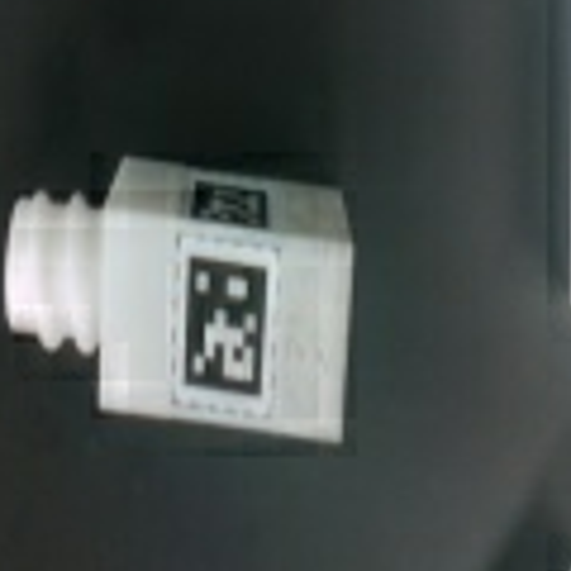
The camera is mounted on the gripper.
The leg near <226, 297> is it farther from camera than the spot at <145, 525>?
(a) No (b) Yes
a
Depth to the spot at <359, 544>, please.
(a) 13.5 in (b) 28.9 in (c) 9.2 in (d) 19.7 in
c
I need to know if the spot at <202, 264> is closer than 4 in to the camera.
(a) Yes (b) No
b
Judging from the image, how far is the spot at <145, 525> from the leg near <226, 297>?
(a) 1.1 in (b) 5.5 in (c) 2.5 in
c
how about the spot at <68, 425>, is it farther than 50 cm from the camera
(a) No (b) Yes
a
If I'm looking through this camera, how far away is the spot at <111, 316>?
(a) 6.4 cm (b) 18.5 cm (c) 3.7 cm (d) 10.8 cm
b
